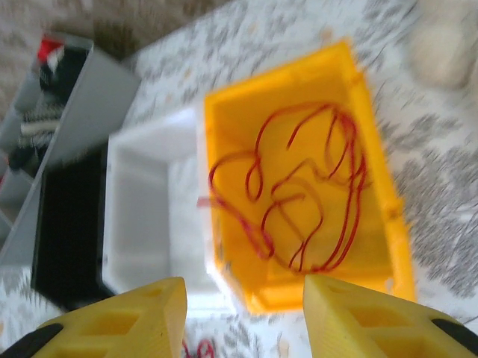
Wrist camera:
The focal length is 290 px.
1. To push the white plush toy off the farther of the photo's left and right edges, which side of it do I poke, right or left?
right
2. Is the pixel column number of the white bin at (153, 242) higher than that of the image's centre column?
no
